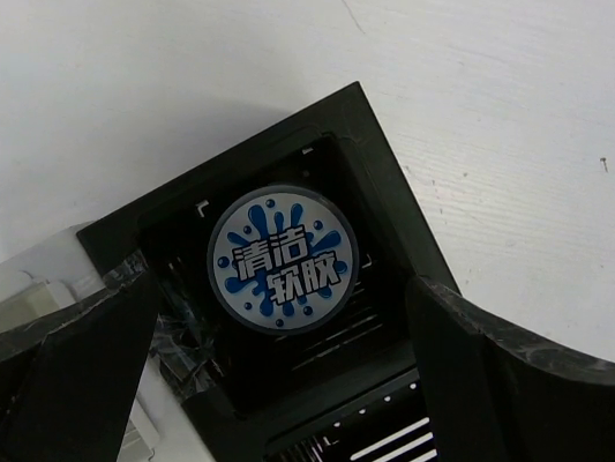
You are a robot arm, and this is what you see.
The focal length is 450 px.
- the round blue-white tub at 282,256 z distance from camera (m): 0.188
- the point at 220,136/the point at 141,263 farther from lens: point at 220,136
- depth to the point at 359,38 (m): 0.268
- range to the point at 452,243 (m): 0.289
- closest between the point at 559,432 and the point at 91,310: point at 559,432
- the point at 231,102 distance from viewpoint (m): 0.269
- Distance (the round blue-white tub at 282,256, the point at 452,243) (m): 0.144
